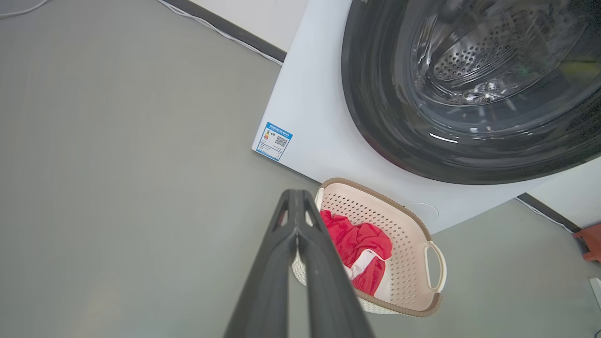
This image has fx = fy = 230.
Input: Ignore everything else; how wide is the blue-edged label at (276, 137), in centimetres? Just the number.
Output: 6.5
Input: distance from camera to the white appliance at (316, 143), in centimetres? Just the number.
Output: 54.9
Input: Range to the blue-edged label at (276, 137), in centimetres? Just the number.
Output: 56.6
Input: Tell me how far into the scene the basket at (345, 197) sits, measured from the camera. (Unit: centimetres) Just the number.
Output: 54.8
